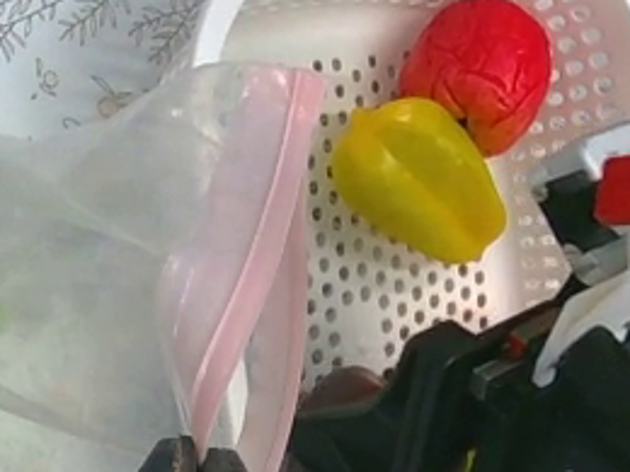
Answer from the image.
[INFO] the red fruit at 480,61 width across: 6 cm
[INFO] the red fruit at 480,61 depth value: 40 cm
